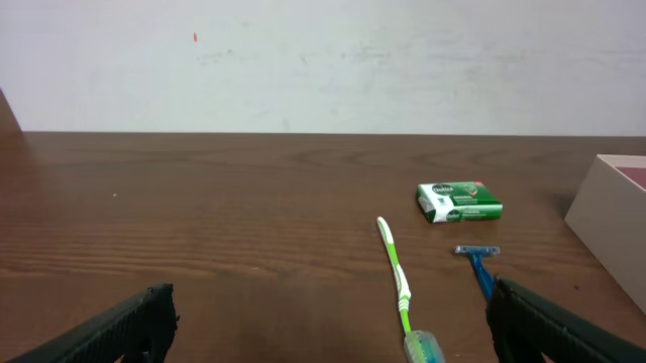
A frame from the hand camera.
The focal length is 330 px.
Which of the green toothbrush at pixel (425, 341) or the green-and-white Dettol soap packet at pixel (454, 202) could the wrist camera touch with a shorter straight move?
The green toothbrush

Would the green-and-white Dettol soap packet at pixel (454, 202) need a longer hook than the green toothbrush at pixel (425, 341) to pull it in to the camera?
Yes

